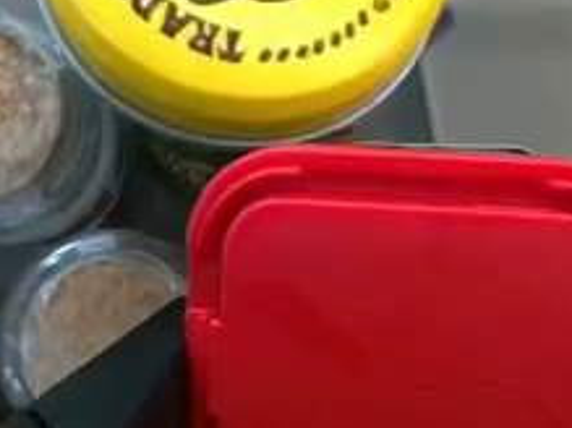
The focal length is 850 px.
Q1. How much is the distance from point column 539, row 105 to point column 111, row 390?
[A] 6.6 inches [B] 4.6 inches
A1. [A] 6.6 inches

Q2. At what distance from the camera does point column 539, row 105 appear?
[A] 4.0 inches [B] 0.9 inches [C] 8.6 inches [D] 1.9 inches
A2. [C] 8.6 inches

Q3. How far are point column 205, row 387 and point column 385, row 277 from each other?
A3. 0.8 inches

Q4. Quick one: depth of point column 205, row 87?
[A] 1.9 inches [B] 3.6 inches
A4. [B] 3.6 inches

